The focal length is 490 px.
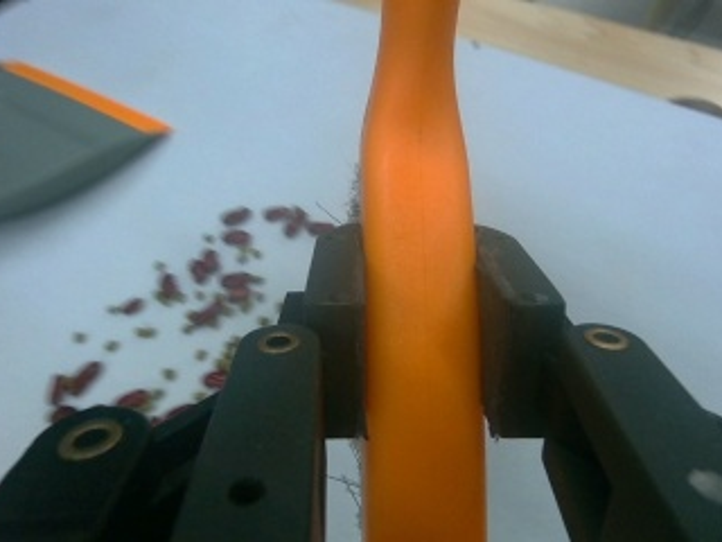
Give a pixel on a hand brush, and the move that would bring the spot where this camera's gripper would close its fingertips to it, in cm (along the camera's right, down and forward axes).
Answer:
[423,170], offset (-0.2, -2.4, -2.9)

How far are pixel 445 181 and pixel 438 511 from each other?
0.186 feet

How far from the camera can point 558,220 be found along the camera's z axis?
258 mm

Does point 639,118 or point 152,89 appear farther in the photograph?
point 152,89

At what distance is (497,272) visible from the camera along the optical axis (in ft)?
0.278

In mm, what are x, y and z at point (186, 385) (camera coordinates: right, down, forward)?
(-81, 53, 229)

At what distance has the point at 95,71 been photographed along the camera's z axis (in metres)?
0.377

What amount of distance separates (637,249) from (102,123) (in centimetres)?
33.9

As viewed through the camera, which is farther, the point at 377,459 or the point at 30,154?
the point at 30,154

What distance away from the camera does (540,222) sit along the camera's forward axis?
259 millimetres

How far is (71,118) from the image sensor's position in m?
0.341

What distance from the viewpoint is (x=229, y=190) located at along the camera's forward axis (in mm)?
295

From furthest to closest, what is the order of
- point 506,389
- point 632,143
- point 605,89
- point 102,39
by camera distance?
point 102,39 → point 605,89 → point 632,143 → point 506,389

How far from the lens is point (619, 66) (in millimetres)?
340

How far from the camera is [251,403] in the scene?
6.1 cm

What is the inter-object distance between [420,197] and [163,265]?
22.1cm

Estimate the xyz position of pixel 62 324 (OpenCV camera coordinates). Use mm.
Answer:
(-153, 27, 256)

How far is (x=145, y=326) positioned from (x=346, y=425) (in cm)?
20.0
